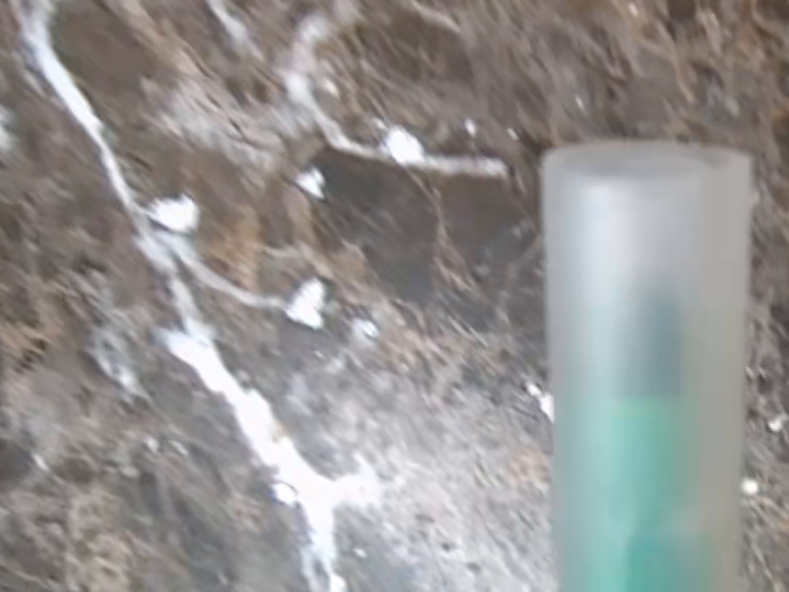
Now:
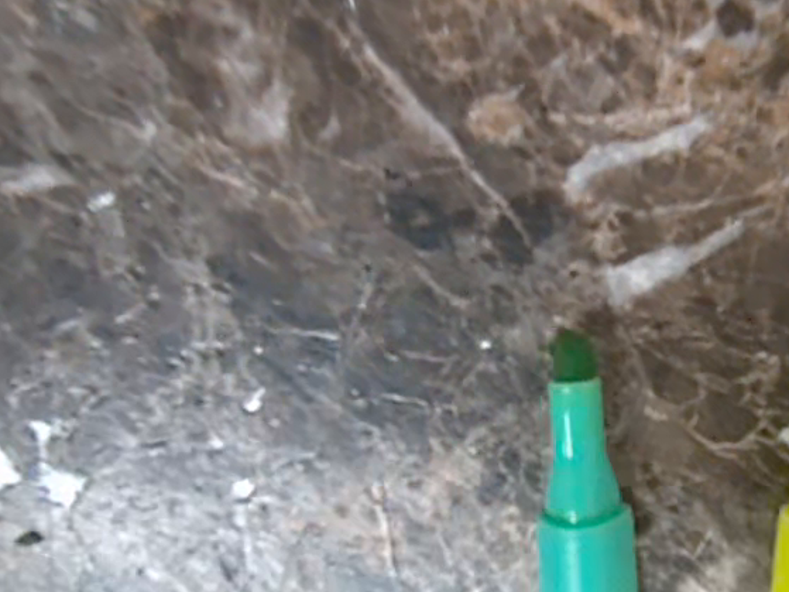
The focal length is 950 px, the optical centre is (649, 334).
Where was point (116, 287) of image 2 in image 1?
hidden
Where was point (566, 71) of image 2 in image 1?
out of view
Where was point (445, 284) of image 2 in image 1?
out of view
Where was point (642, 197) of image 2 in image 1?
out of view
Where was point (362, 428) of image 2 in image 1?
out of view
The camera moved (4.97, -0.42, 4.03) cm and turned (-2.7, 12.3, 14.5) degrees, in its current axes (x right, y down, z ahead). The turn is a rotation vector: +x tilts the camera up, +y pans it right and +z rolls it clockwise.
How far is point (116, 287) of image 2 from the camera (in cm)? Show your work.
Match in image 1: hidden, so can't triangulate
Estimated depth ≈ 14.8 cm
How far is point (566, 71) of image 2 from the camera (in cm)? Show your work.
Match in image 1: out of view, so can't triangulate
Estimated depth ≈ 14.5 cm
